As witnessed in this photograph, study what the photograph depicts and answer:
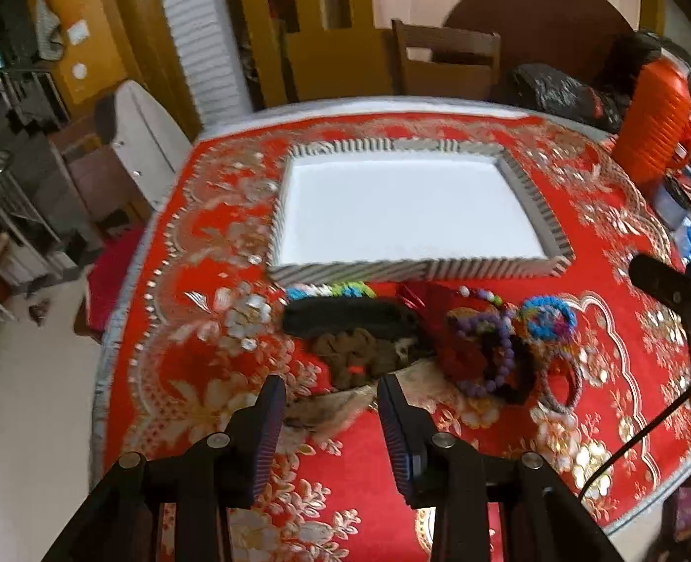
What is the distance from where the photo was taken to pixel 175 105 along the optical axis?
90.2 centimetres

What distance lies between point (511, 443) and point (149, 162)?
1071mm

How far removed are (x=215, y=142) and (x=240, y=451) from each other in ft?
2.002

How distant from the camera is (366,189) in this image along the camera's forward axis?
0.389 metres

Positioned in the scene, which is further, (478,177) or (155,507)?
(478,177)

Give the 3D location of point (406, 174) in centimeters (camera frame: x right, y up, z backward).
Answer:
(8.6, 15.1, -40.6)

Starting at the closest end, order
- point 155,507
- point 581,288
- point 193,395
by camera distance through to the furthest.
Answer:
1. point 155,507
2. point 193,395
3. point 581,288

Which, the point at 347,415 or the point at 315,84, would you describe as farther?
the point at 315,84

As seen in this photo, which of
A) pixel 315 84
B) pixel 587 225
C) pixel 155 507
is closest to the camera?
pixel 155 507

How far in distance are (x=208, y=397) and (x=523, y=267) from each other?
1.103 feet

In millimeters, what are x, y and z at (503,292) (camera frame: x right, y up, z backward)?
(166, -9, -289)

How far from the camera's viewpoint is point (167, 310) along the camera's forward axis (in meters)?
0.299

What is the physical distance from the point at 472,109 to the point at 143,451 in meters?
0.815

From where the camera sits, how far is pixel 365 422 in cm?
22.4

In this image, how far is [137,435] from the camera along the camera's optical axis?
216 mm

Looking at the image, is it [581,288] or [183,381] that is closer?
[183,381]

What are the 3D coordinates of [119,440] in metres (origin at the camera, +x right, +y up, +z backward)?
(-0.228, -0.157, -0.211)

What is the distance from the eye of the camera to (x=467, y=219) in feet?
1.147

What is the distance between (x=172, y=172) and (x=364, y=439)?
94.2cm

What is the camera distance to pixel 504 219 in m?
0.348

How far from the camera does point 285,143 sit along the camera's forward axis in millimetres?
488

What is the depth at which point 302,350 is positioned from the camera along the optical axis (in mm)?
265

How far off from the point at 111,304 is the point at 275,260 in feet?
2.519
